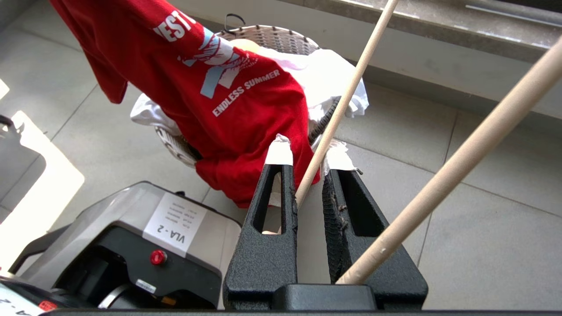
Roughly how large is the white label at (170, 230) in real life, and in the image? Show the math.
Physical size ≈ 9.6 cm
Edges: (162, 247), (185, 200)
Size in pixels = √((185 - 162)² + (247 - 200)²) = 52 px
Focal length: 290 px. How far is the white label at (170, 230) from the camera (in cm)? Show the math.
Depth = focal length · physical size / size in pixels = 290 · 9.6 / 52 = 53.5 cm
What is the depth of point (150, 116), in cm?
54.6
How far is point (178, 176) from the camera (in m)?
0.86
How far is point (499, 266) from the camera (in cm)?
68.6
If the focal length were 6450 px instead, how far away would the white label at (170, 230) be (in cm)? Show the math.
Depth = focal length · physical size / size in pixels = 6450 · 9.6 / 52 = 1190.8 cm
